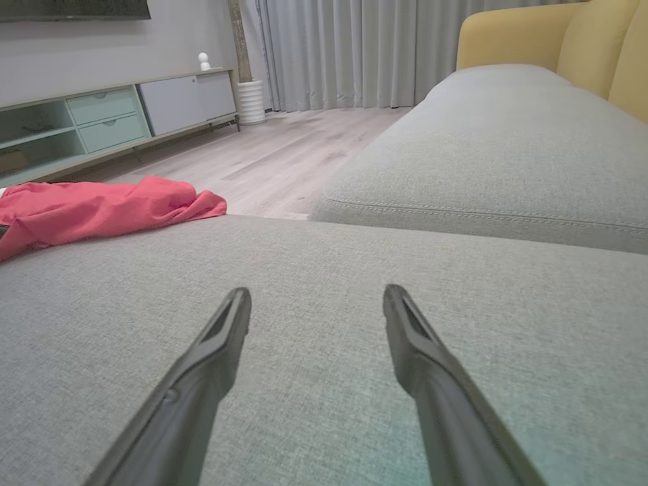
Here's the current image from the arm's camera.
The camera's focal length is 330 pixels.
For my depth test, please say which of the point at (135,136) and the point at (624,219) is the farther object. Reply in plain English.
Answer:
That's the point at (135,136).
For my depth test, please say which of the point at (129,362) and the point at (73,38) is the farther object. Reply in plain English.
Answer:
That's the point at (73,38).
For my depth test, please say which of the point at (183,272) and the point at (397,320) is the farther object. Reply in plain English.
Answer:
That's the point at (183,272).
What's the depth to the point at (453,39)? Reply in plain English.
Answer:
It's 313.9cm away.
